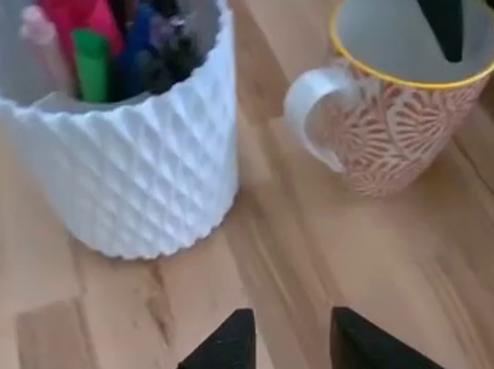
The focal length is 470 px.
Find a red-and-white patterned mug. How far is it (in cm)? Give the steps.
Location: (379, 106)
Edge pixels: (331, 41), (459, 121)
Span in pixels = √((459 − 331)² + (121 − 41)²) = 151 px
Real span ≈ 7.7 cm
Depth = focal length × real span ÷ span in pixels = 470 × 7.7 ÷ 151 = 24.0 cm
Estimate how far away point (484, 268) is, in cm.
28.1
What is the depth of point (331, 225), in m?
0.30
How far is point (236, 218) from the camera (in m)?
0.30
